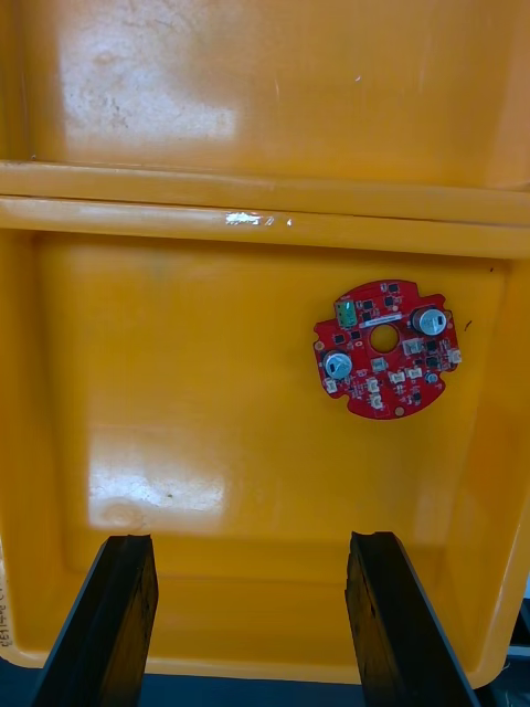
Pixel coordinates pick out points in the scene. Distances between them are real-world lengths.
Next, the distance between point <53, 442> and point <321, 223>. 24.4 cm
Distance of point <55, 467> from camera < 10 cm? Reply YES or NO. NO
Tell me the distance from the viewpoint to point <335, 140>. 25.4 cm
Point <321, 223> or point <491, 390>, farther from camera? Point <491, 390>
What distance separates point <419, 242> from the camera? 20.7 cm
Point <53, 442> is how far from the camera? 31.3 cm
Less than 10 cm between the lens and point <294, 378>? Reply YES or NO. NO
